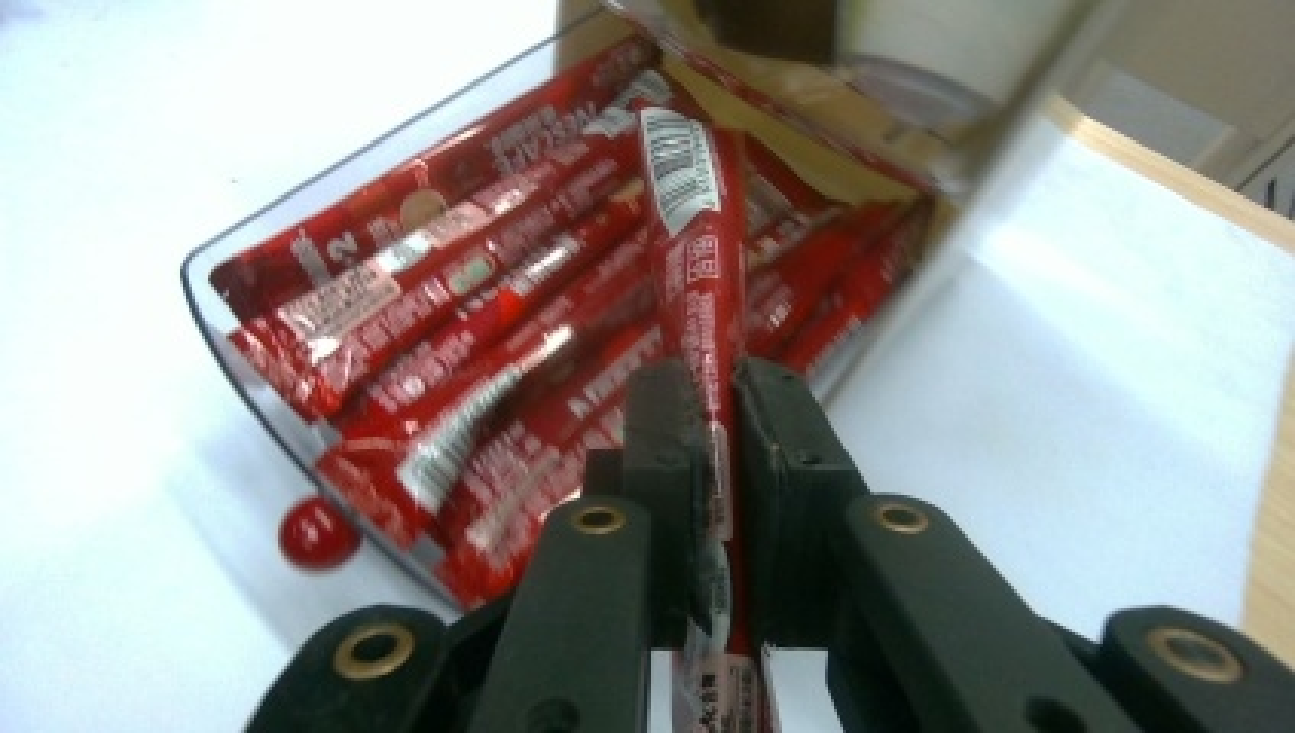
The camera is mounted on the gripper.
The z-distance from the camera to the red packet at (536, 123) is 18.5 cm.
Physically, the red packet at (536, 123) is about 13.8 cm in length.
